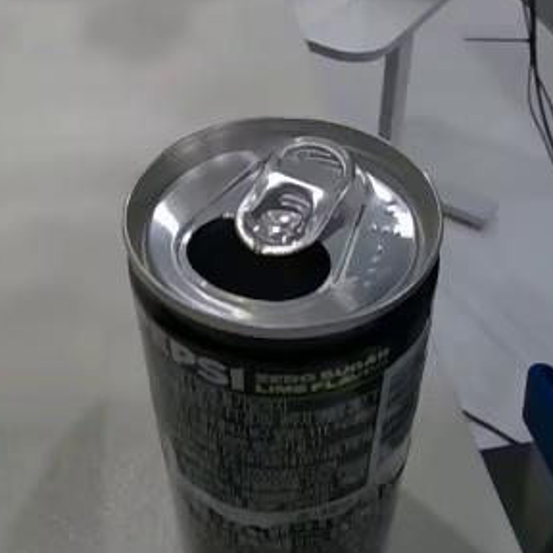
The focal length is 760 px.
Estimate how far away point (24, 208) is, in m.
0.287
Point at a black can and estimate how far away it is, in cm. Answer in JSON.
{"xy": [285, 367], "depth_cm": 11.0}
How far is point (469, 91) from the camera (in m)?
1.819
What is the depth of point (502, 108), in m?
1.756
